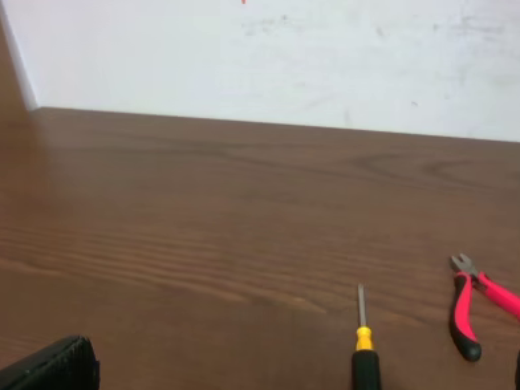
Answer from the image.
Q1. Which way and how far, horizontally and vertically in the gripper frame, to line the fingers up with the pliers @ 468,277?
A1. right 13.0 centimetres / down 12.9 centimetres

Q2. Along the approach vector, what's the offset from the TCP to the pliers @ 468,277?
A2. about 21.9 centimetres

